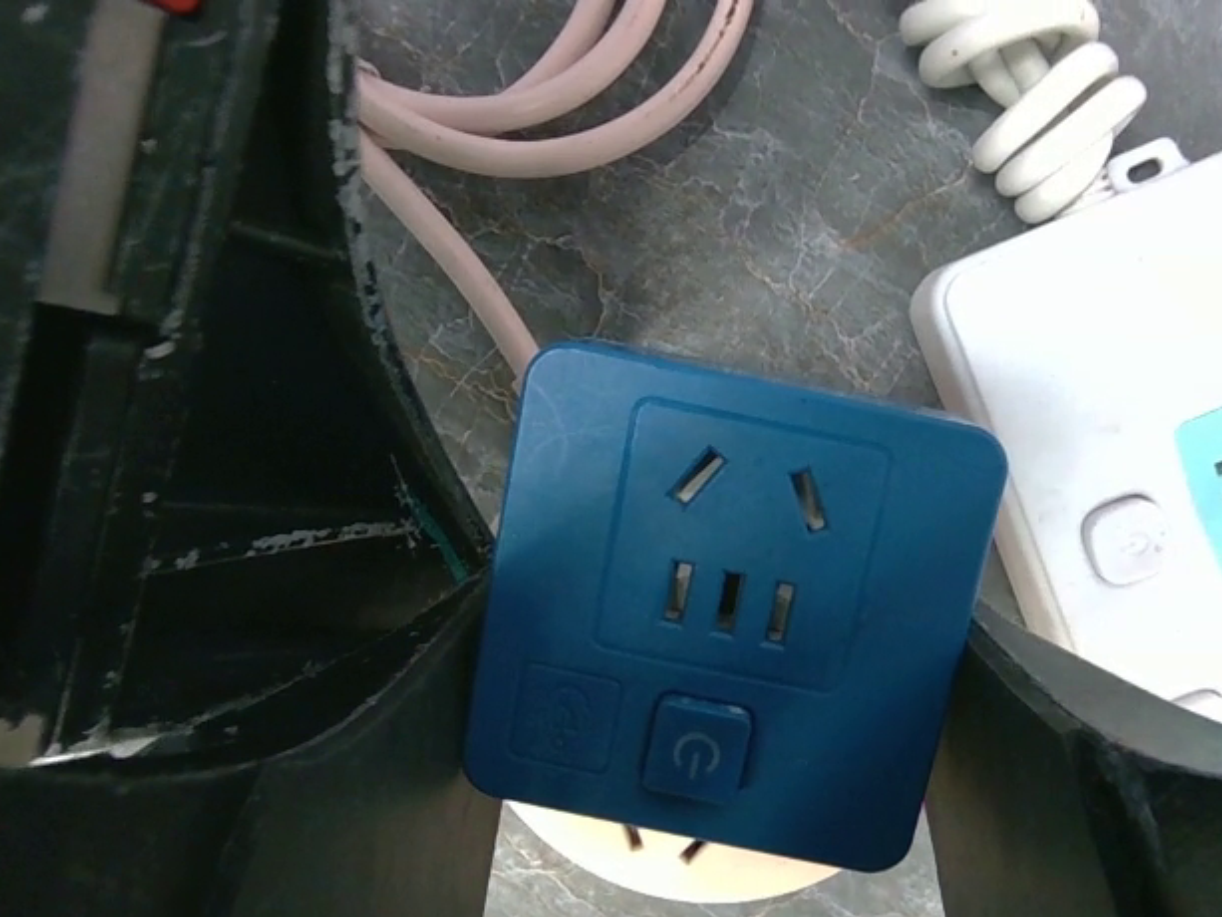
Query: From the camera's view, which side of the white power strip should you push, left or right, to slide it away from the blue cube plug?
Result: Left.
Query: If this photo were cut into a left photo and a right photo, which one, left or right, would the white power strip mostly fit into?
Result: Right.
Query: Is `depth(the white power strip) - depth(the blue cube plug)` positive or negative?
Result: Positive.
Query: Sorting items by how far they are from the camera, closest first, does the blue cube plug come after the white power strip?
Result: No.
